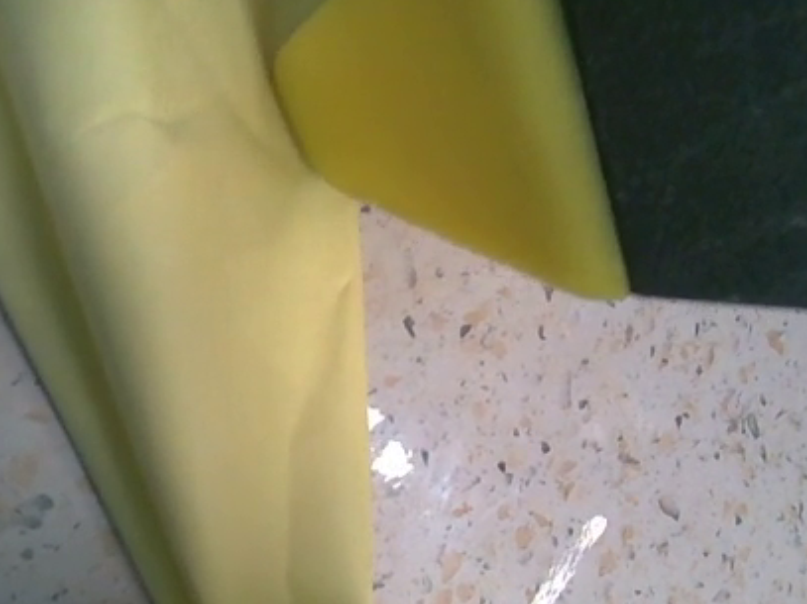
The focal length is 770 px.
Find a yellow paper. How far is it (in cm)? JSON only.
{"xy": [72, 70], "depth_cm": 6.9}
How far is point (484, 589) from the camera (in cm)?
10.7
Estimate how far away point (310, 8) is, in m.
0.071
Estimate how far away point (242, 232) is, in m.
0.081
